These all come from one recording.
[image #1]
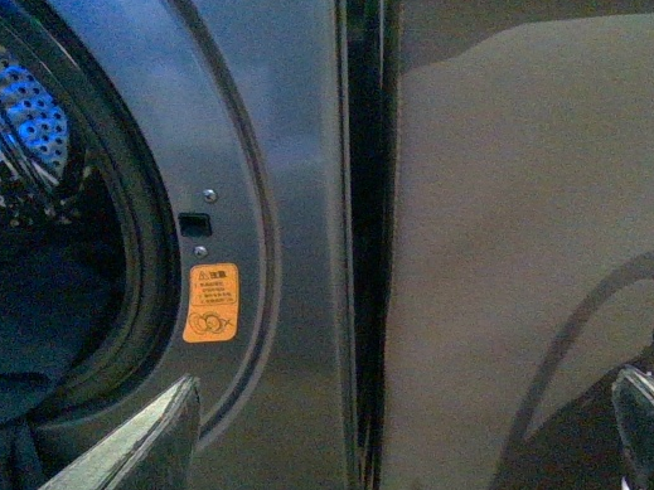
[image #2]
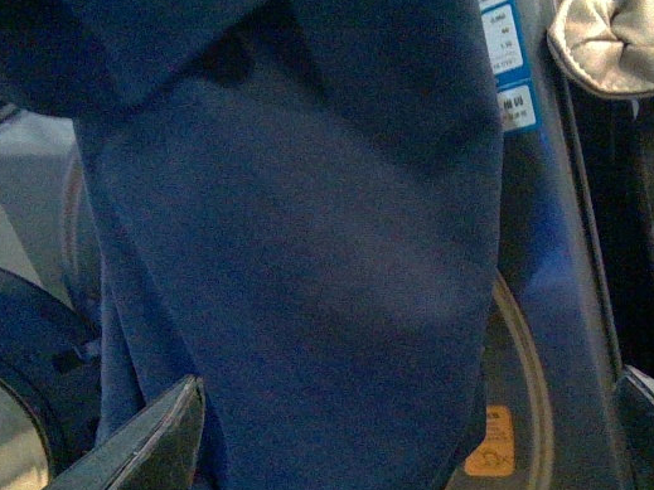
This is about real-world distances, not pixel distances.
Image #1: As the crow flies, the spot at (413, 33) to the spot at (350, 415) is 25.3 centimetres.
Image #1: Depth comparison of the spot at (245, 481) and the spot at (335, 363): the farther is the spot at (245, 481).
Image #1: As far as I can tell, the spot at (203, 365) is 34.6 centimetres from the camera.
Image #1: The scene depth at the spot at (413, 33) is 25.3 centimetres.
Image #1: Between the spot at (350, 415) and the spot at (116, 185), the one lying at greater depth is the spot at (350, 415).
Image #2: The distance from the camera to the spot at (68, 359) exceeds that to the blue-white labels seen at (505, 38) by 29.7 centimetres.
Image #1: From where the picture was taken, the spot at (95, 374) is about 37.6 centimetres away.
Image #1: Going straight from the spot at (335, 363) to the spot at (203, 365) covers 9.2 centimetres.
